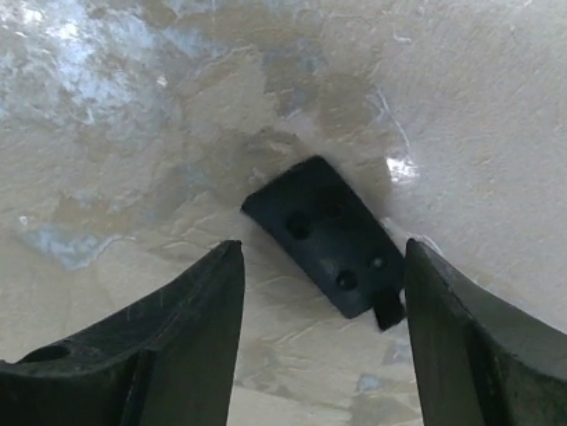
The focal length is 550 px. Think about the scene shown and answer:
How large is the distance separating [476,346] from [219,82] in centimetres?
9.3

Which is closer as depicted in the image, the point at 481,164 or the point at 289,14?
the point at 289,14

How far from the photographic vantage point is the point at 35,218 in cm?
15.8

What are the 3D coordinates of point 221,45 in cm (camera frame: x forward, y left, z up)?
(13.6, 1.6, 4.2)

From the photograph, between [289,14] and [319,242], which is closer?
[289,14]

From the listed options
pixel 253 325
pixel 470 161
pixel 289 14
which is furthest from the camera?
pixel 253 325

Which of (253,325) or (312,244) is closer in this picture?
(312,244)

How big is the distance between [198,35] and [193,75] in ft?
0.03

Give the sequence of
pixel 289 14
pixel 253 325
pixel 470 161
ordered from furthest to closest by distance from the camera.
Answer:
pixel 253 325, pixel 470 161, pixel 289 14

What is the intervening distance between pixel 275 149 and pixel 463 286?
6.6 centimetres

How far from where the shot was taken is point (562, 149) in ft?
0.50

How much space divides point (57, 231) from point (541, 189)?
14.3 cm

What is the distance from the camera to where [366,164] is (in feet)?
0.50

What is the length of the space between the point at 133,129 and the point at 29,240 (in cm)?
4.7

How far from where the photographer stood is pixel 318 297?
175 millimetres

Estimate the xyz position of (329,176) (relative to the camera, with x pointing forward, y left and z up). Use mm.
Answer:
(151, -13, 10)

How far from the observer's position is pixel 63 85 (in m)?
0.14

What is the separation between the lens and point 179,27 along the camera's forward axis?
0.13m

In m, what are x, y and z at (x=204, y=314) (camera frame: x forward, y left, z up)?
(0.105, 0.015, -0.019)

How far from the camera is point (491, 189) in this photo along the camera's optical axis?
0.521ft

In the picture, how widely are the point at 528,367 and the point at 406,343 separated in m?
0.13

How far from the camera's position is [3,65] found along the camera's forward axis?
0.451 ft

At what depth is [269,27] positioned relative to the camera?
0.14 metres
